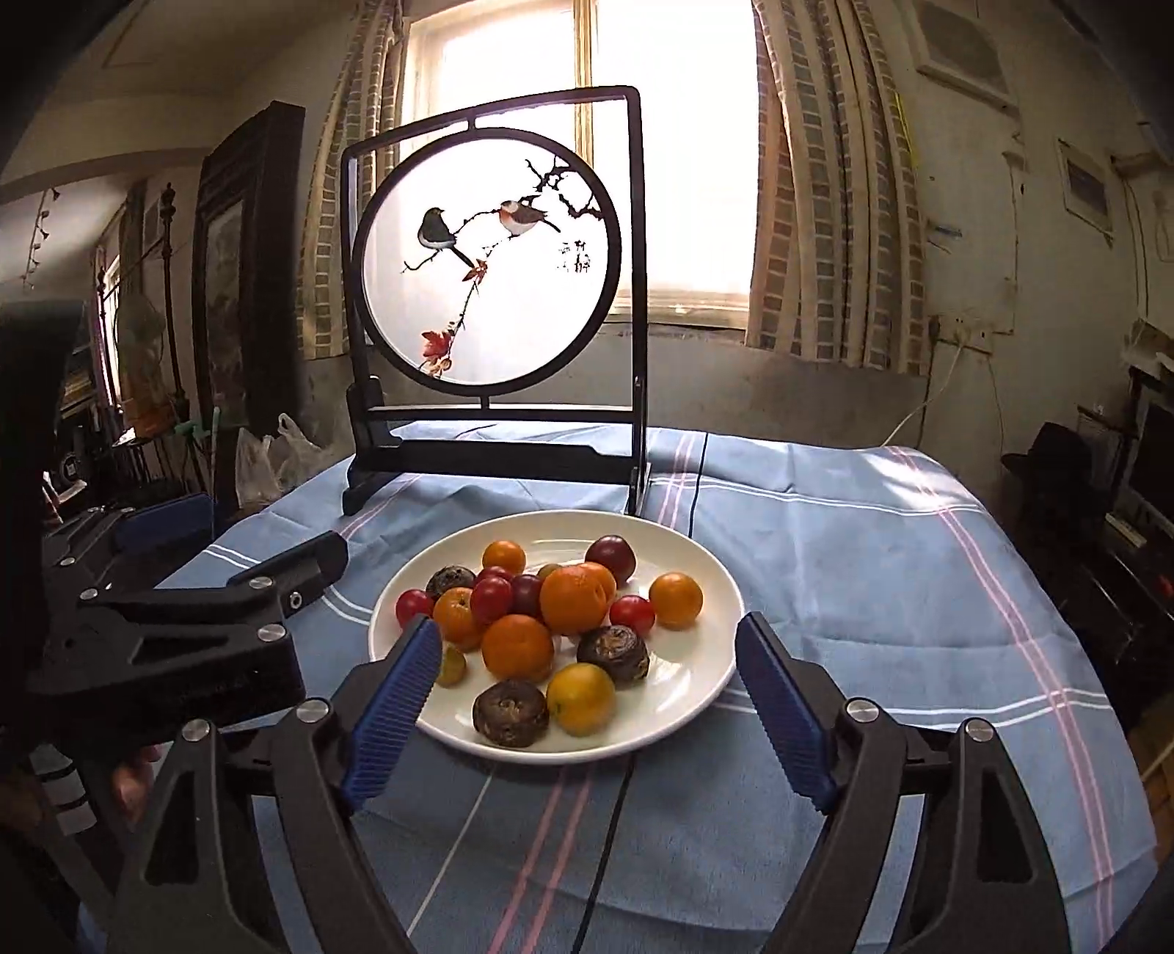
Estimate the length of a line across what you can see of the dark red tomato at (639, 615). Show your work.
Real size ≈ 3.1 cm
Endpoints: (613, 603), (654, 623)
Size in pixels = √((654 - 613)² + (623 - 603)²) = 46 px
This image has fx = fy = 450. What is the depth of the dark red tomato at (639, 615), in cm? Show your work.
Distance = focal length × real size / size in pixels = 450 × 3.1 / 46 = 30.3 cm
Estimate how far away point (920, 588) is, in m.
0.323
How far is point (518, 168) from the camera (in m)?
0.362
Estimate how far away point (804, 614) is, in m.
0.317
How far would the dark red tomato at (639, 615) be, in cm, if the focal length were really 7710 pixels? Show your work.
Distance = focal length × real size / size in pixels = 7710 × 3.1 / 46 = 519.6 cm
